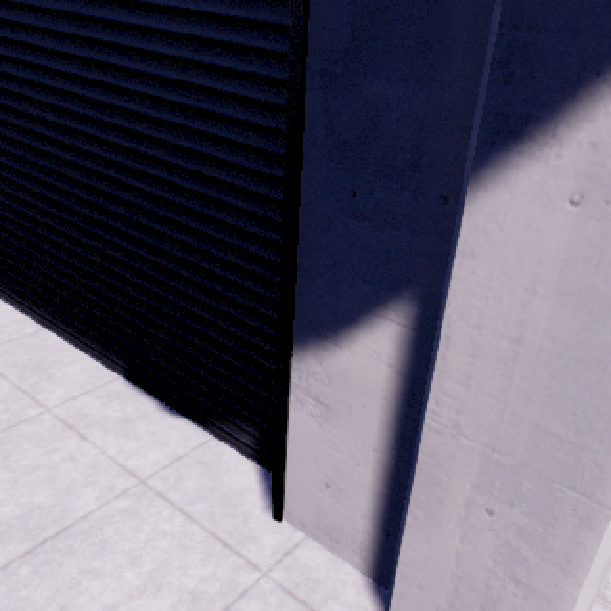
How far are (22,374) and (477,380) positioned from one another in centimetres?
458

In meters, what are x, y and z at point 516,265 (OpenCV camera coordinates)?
(0.83, -0.15, 2.33)

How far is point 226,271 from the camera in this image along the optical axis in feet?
14.1

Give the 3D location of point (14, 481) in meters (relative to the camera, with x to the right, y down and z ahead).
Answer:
(-2.08, 1.28, 4.58)

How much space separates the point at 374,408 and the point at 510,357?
1.09 metres

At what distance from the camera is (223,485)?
461cm

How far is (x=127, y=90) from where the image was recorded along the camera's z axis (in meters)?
4.39

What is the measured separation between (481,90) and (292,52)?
1.06 m

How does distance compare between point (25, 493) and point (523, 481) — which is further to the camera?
point (25, 493)

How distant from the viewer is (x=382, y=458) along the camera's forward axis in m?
3.47

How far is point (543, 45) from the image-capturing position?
2023 millimetres

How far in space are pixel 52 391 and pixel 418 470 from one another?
3757 millimetres

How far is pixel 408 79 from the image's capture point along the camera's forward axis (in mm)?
2622

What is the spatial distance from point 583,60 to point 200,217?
2861 mm

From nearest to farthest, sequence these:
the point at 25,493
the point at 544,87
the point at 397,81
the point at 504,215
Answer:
1. the point at 544,87
2. the point at 504,215
3. the point at 397,81
4. the point at 25,493

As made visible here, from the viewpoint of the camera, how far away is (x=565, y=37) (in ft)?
6.45

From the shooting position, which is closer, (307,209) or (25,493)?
(307,209)

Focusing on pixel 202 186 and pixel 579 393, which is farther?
pixel 202 186

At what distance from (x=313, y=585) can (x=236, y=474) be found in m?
1.15

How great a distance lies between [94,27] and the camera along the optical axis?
4.39m

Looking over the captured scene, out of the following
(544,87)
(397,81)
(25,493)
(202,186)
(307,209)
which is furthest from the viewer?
(25,493)

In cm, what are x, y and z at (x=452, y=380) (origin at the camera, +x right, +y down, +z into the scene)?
(67, 34, 270)

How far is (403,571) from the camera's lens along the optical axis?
3346mm
